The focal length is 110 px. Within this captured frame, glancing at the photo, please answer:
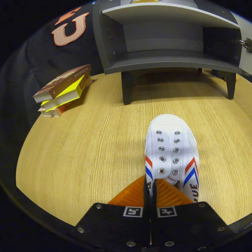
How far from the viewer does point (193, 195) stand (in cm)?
9.4

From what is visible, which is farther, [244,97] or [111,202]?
[244,97]

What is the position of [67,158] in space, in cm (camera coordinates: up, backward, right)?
(-8.1, -23.4, -14.0)

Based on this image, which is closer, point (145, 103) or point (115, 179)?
point (115, 179)

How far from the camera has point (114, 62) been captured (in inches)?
9.40

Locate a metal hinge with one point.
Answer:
(246, 44)

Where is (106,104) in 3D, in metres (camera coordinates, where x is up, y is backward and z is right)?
(0.073, -0.340, -0.062)

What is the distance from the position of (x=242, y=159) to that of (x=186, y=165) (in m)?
0.14

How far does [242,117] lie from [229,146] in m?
0.13

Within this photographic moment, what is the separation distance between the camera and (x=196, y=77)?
36.5cm

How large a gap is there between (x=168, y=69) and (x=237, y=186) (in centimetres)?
55.7

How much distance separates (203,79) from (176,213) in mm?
497

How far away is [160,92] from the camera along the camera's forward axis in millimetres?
320

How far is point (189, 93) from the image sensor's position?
29.2 cm

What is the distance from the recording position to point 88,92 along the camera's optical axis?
443 mm

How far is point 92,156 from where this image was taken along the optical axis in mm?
221

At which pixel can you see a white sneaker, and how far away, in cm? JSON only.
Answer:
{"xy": [172, 147], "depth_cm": 14.2}

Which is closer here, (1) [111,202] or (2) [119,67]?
(1) [111,202]

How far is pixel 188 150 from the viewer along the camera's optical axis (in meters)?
0.13

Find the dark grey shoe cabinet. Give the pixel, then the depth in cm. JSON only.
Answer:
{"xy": [169, 59], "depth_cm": 20.4}
